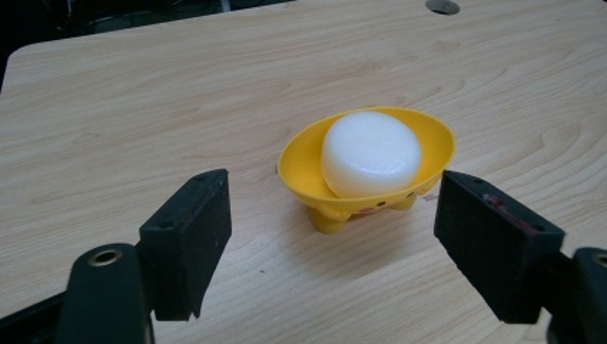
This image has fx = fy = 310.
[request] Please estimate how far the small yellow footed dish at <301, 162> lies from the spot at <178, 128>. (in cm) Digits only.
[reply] 14.0
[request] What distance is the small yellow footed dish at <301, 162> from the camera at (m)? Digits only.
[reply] 0.220
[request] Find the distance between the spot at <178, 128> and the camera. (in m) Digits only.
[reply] 0.291
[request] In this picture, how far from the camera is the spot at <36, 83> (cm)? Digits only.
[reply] 31.9
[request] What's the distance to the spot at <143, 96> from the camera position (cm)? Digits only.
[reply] 31.4
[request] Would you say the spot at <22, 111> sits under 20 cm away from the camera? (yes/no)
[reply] no
